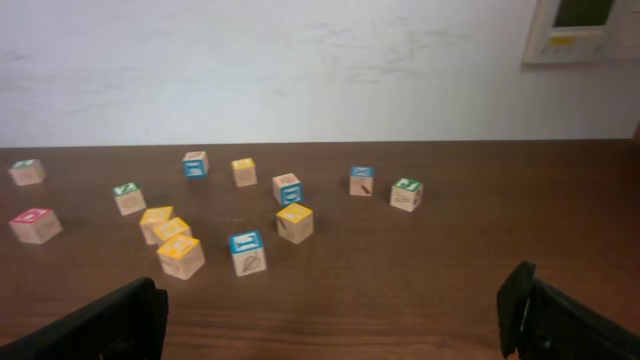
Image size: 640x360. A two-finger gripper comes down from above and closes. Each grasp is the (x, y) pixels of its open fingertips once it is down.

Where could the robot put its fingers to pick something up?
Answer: [[277, 240], [315, 221]]

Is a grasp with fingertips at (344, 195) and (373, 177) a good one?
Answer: Yes

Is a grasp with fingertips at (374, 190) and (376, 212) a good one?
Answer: No

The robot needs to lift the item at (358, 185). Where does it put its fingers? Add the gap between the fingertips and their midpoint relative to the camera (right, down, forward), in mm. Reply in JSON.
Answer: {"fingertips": [[343, 183], [379, 186]], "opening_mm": 52, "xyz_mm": [64, 8, 470]}

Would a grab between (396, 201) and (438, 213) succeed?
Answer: No

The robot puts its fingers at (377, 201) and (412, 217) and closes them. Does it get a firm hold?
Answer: No

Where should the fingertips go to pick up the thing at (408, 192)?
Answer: [[389, 193], [424, 207]]

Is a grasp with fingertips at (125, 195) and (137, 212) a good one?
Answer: Yes

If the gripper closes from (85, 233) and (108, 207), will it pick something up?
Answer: No

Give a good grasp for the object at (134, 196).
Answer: [[112, 207], [151, 198]]

